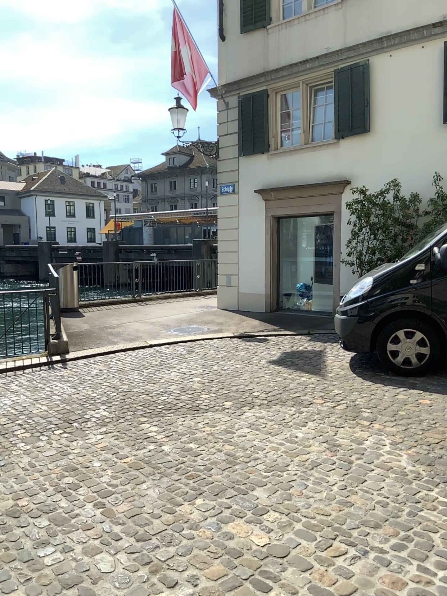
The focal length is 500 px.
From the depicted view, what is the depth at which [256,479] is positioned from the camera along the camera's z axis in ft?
10.2

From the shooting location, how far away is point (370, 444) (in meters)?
3.60

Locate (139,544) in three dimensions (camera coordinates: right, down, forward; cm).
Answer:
(-42, 123, 246)

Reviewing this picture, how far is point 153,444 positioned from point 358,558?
185 cm

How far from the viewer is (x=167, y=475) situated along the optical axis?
3219mm

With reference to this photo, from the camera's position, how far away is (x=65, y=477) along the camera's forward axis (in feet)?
10.6

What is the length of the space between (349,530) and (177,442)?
160 centimetres

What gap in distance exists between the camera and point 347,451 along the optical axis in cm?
349

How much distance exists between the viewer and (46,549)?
8.06ft

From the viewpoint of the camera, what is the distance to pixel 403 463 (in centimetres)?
329

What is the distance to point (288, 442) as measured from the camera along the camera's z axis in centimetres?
368

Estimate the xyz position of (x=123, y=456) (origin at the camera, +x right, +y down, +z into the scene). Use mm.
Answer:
(-721, 1142, 3535)

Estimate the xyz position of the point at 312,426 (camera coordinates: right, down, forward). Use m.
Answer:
(0.70, 1.05, 3.99)

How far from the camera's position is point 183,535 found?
8.27 feet
